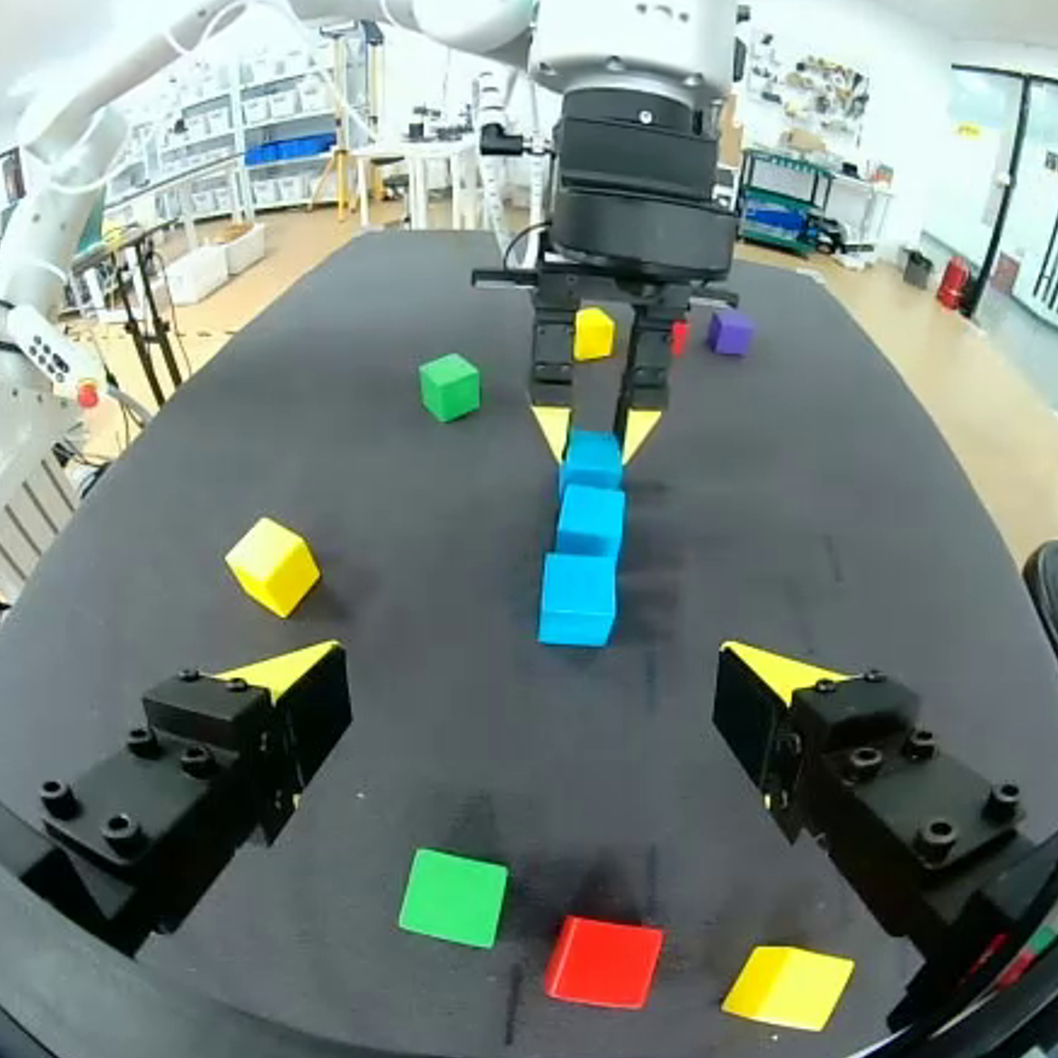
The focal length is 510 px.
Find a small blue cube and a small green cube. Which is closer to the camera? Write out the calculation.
Small blue cube: at (575, 584), depth ≈ 21.1 cm
Small green cube: at (451, 381), depth ≈ 32.0 cm
Depths: 21.1 < 32.0
Closer: small blue cube
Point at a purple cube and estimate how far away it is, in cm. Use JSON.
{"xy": [732, 332], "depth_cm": 42.0}
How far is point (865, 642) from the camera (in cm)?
22.1
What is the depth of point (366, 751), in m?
0.17
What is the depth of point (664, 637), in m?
0.23
